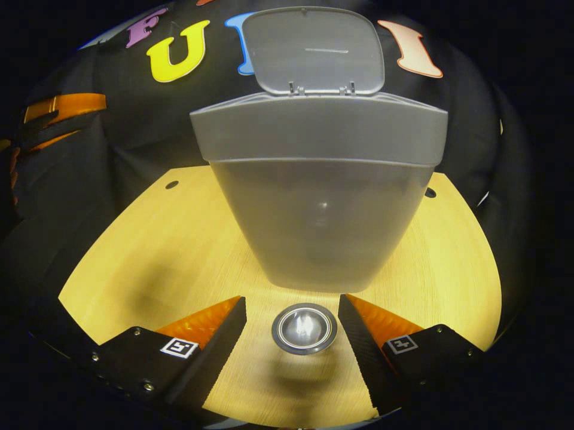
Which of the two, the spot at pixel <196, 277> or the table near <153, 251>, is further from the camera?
The table near <153, 251>.
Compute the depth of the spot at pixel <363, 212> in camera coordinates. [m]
Approx. 0.141 meters.
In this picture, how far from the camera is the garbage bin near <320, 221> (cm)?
Approx. 15.6 centimeters.
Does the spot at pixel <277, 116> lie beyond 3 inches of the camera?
Yes.
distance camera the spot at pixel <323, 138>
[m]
Approx. 0.102 meters.
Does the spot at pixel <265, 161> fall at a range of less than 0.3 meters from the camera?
Yes.
